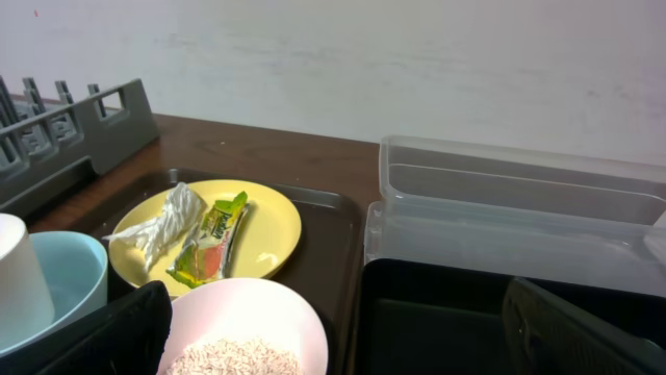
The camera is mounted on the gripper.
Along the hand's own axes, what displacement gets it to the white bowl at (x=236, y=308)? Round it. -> left 7cm, down 12cm, forward 12cm
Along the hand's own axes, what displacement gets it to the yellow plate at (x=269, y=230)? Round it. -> left 7cm, down 13cm, forward 25cm
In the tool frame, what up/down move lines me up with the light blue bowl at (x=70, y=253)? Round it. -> down 10cm
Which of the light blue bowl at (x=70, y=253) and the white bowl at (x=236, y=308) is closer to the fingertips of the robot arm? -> the white bowl
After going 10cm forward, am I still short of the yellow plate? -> yep
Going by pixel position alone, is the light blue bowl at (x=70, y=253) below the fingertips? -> nope
